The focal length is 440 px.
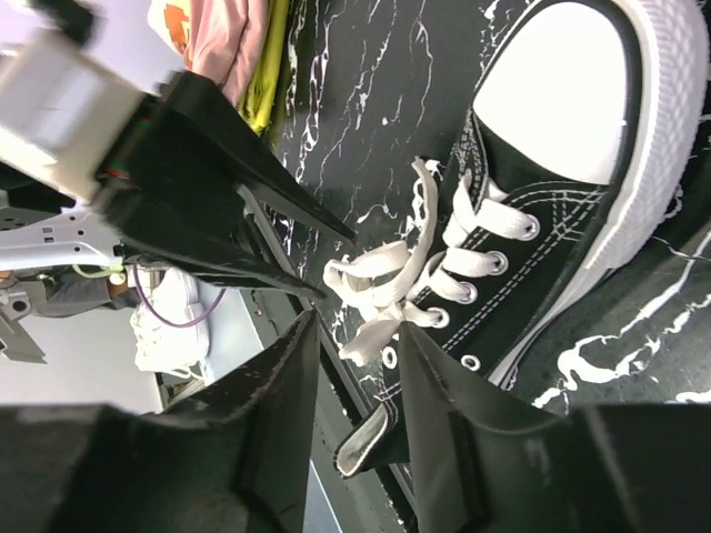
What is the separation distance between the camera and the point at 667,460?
0.032 meters

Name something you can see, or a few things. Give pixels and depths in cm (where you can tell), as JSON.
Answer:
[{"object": "white toe cap", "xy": [561, 94], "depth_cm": 13.7}, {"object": "white laces", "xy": [372, 294]}]

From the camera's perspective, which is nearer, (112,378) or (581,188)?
(581,188)

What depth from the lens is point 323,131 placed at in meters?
0.360

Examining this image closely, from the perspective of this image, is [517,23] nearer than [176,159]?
Yes

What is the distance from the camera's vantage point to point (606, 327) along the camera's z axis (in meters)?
0.180

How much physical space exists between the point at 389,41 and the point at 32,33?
19.4cm

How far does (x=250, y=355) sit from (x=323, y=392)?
24.0cm

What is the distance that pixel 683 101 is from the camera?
0.125m

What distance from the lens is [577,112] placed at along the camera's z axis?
0.134m

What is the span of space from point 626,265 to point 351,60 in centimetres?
23.3

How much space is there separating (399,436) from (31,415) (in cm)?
20.8

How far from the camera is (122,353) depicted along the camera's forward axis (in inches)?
61.36

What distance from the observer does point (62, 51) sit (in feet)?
0.489

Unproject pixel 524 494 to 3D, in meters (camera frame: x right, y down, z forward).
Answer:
(0.015, 0.021, 0.040)

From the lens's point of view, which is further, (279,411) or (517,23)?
(517,23)

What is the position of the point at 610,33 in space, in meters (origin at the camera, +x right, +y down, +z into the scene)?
(0.072, -0.068, 0.123)

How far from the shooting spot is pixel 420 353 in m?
0.107
